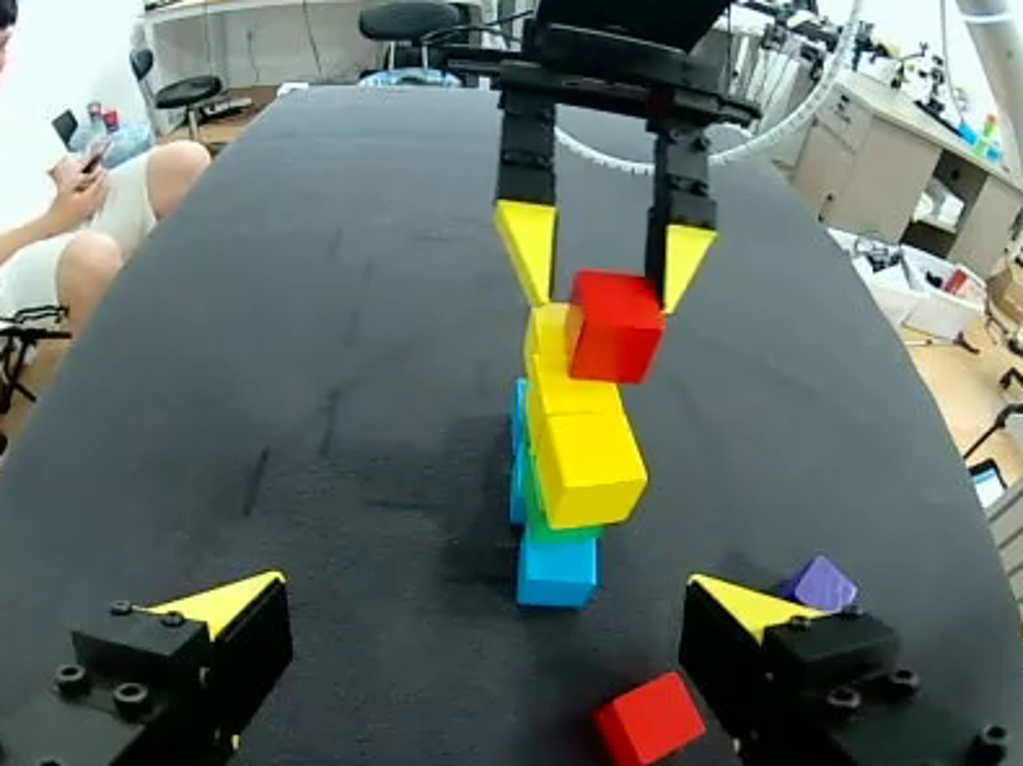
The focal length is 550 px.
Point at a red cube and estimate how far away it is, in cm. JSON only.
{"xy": [617, 322], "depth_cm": 18.6}
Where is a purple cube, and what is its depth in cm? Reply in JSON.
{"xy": [817, 586], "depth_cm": 21.0}
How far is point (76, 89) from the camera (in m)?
1.572
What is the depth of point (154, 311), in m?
0.343
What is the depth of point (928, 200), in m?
1.585
